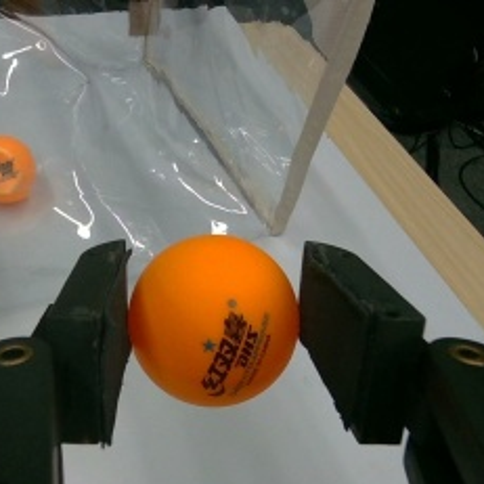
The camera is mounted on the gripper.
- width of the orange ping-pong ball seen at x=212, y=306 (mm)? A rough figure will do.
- I'd estimate 32 millimetres.
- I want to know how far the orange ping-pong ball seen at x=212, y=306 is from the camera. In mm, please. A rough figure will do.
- Looks like 76 millimetres.
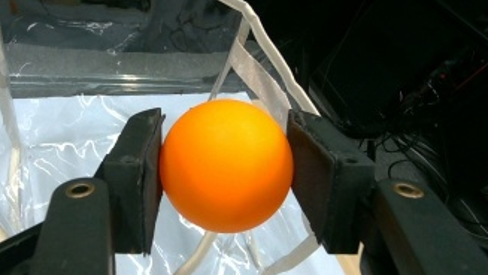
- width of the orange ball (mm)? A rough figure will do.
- I'd estimate 36 millimetres.
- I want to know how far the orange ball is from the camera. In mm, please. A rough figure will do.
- Looks like 82 millimetres.
